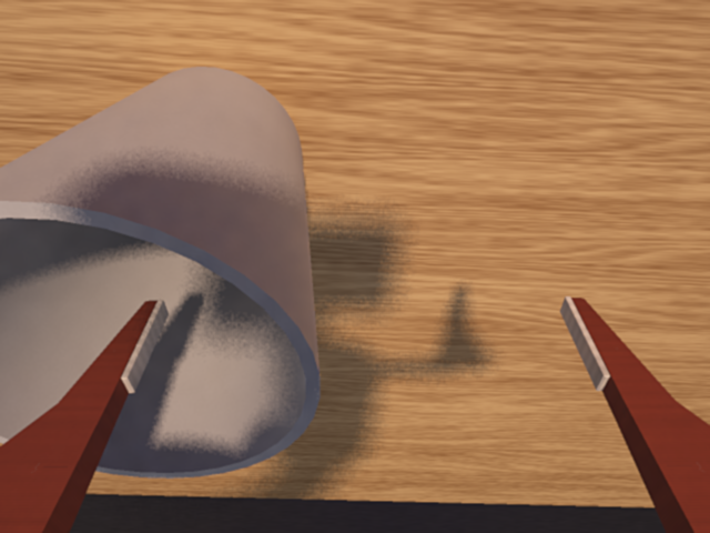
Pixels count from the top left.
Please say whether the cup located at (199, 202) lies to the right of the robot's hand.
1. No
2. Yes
1

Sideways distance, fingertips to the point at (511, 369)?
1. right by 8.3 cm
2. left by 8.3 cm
1

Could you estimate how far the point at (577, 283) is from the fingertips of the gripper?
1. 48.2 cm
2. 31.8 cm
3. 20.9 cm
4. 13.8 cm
4

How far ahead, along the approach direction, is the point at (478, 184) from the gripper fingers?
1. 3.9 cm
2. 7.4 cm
2

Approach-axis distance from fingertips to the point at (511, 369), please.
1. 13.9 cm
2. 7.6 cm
2

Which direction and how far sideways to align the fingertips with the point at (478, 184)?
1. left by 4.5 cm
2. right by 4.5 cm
2

